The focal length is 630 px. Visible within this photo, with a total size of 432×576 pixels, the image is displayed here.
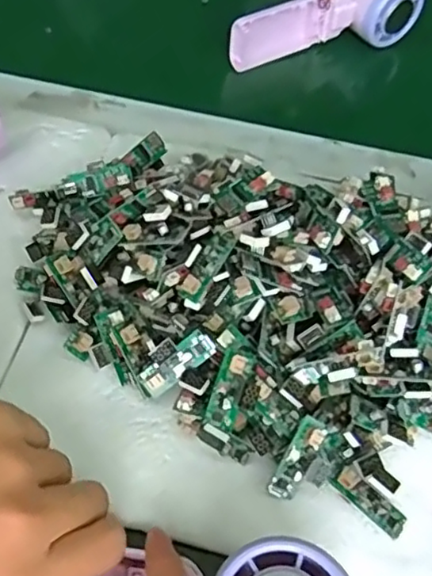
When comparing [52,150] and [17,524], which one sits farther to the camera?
[52,150]

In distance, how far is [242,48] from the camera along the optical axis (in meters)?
0.490

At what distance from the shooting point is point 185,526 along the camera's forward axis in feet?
0.930

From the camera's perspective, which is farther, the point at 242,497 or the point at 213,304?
the point at 213,304

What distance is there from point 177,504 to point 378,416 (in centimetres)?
10.4

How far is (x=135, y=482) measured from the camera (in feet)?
0.954

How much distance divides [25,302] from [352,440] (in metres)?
0.181

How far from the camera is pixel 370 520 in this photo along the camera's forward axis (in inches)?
11.43

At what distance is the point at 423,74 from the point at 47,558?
795mm

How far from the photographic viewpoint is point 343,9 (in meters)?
0.513

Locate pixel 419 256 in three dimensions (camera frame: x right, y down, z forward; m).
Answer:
(0.100, -0.015, 0.316)

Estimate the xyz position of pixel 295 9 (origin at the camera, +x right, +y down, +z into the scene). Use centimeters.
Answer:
(6.0, -21.3, 49.3)

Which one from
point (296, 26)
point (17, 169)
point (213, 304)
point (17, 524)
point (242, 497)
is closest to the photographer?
point (17, 524)

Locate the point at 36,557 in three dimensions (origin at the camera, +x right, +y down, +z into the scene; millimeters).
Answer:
(-60, 90, 205)

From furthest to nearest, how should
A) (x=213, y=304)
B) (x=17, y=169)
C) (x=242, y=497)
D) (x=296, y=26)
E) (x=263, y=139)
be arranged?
(x=296, y=26) > (x=263, y=139) > (x=17, y=169) > (x=213, y=304) > (x=242, y=497)

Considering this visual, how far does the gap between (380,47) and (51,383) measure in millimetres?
402

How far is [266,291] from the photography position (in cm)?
30.9

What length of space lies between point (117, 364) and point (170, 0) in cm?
80.9

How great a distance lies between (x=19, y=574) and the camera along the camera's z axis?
200mm

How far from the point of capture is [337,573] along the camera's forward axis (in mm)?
233

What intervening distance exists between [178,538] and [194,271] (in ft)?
0.420

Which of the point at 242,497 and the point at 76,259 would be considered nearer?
the point at 242,497

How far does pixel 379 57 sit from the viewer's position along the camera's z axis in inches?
21.67
